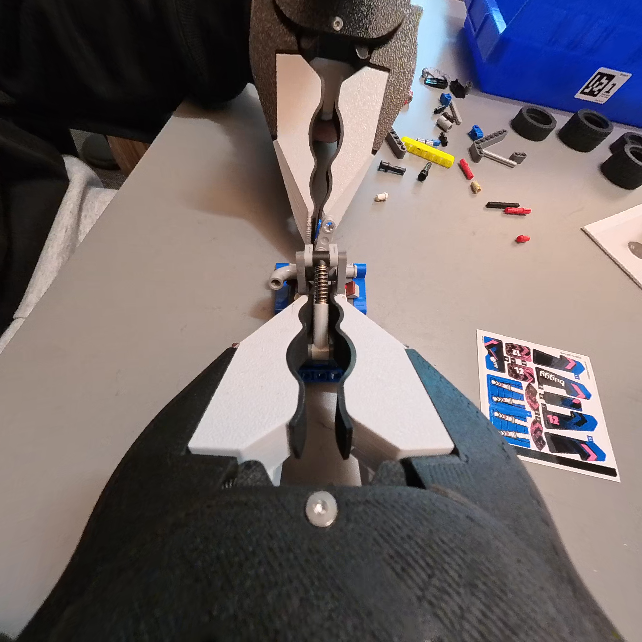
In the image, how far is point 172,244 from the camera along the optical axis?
18.5cm

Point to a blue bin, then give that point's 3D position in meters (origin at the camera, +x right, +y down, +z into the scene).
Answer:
(555, 45), at (0.250, -0.294, 0.287)

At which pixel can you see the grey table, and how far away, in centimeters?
[174, 312], 16.5 centimeters

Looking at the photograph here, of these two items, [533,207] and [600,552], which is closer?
[600,552]

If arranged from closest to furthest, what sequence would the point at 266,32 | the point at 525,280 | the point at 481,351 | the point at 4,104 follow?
the point at 266,32
the point at 481,351
the point at 525,280
the point at 4,104

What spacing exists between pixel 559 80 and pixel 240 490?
50.6 cm

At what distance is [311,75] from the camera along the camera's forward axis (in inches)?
5.81

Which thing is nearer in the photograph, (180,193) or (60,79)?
(180,193)

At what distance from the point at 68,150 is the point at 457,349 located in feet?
1.550

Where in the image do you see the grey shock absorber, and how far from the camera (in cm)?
(321, 295), 12.7 cm

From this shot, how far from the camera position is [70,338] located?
0.150 m

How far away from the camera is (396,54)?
14.7 cm

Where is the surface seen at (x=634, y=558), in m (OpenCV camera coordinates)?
(0.167, 0.127, 0.144)

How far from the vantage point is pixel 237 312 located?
17.1cm

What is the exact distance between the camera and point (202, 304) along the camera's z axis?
170mm

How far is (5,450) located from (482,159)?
1.360 feet

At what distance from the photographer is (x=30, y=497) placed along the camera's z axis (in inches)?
4.74

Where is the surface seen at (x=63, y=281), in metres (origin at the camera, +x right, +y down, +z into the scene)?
(-0.156, -0.024, 0.163)

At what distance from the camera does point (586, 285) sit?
8.80 inches

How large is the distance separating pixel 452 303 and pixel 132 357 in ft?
0.688
